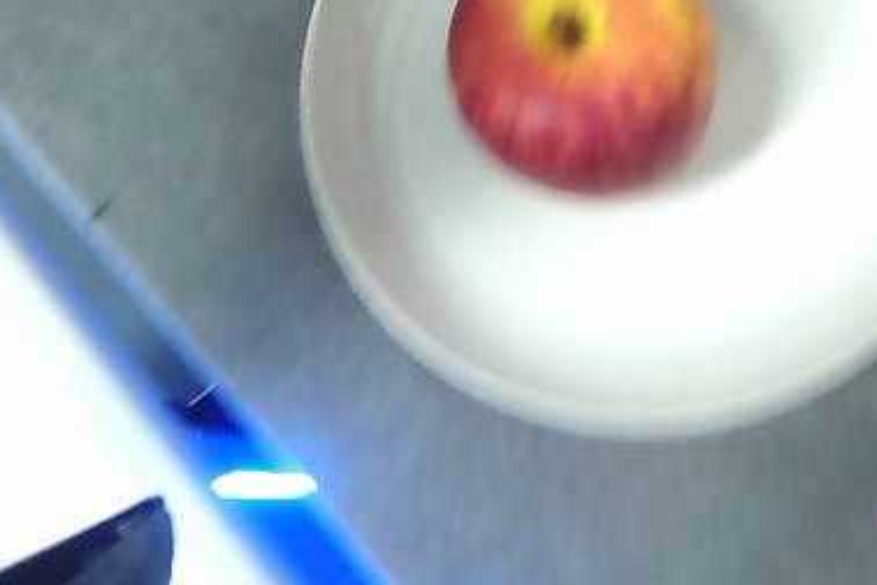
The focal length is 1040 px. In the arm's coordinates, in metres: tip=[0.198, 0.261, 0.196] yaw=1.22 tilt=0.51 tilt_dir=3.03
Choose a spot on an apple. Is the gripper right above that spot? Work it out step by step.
Apple: pixel (581, 31)
Where the gripper would land: (629, 483)
Offset right in the image ≈ -0.009 m
Offset up in the image ≈ 0.111 m
Image right, in the arm's axes = (cos(yaw), sin(yaw)) = (cos(1.22), sin(1.22)) = (0.344, 0.939)
Image up, in the arm's axes = (-sin(yaw), cos(yaw)) = (-0.939, 0.344)
Move = offset right * image right + offset up * image up = -0.009 * (0.344, 0.939) + 0.111 * (-0.939, 0.344) = (-0.107, 0.030) m
New position = tip + move = (0.198, 0.261) + (-0.107, 0.030) = (0.091, 0.291) m
Length of the move = sqrt((-0.107)^2 + 0.030^2) = 0.111 m
Lined up (within 0.02 m)? 0.111 >= 0.02, so no
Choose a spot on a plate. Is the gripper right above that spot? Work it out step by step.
Plate: pixel (694, 302)
Where the gripper would land: (629, 483)
Offset right in the image ≈ 0.020 m
Offset up in the image ≈ 0.053 m
Image right, in the arm's axes = (cos(yaw), sin(yaw)) = (cos(1.22), sin(1.22)) = (0.344, 0.939)
Image up, in the arm's axes = (-sin(yaw), cos(yaw)) = (-0.939, 0.344)
Move = offset right * image right + offset up * image up = 0.020 * (0.344, 0.939) + 0.053 * (-0.939, 0.344) = (-0.043, 0.037) m
New position = tip + move = (0.198, 0.261) + (-0.043, 0.037) = (0.155, 0.298) m
Length of the move = sqrt((-0.043)^2 + 0.037^2) = 0.057 m
Lined up (within 0.02 m)? 0.057 >= 0.02, so no
